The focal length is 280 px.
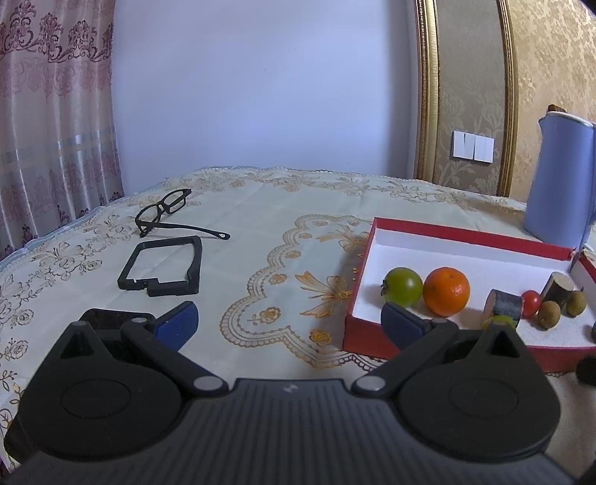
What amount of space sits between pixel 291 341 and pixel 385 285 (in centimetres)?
9.0

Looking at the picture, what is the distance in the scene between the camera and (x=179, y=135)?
98.1 centimetres

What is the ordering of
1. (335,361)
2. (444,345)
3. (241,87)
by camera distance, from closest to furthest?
(444,345) < (335,361) < (241,87)

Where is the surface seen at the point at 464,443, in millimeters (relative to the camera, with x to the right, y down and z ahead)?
(33, 40, 34)

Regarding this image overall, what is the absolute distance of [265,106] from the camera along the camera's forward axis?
35.65 inches

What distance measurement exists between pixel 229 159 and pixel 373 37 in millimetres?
701

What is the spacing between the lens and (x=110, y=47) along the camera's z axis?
0.821 metres

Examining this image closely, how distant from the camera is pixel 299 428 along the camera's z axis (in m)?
0.044

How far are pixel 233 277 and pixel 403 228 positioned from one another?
206 millimetres

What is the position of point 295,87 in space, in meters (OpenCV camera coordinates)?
(0.014, -0.515, 0.867)

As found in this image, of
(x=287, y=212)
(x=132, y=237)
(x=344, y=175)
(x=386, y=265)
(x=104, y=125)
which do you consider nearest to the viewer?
(x=386, y=265)

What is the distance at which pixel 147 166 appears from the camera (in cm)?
105.0

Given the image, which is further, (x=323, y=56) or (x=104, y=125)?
(x=104, y=125)

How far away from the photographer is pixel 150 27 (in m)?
0.793

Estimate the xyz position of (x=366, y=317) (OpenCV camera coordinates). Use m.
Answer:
(0.062, 0.067, 0.218)

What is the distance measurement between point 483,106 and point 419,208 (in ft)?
2.091

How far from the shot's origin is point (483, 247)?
0.285 meters

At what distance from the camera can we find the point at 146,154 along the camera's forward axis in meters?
1.030

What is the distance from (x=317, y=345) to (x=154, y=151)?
1.103 metres

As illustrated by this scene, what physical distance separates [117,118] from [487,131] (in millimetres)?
1478

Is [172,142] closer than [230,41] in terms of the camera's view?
No

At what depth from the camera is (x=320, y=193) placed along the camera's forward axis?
0.529 metres
